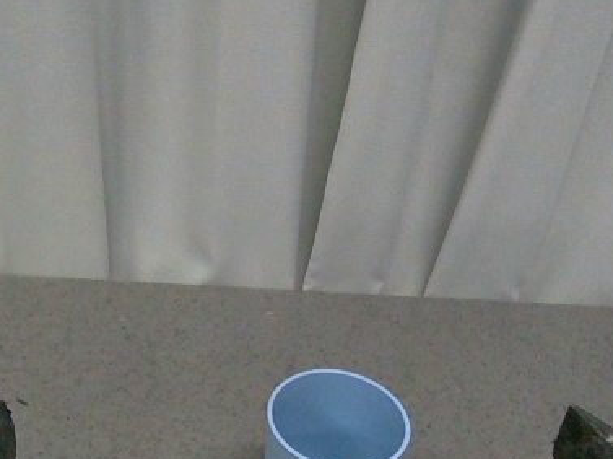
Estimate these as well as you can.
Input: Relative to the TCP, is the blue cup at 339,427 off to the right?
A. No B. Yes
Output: B
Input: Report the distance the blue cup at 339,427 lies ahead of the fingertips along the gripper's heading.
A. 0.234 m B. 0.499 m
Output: A
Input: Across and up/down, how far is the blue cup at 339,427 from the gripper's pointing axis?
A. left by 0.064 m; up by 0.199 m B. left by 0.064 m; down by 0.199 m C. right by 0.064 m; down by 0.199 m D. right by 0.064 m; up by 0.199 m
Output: C
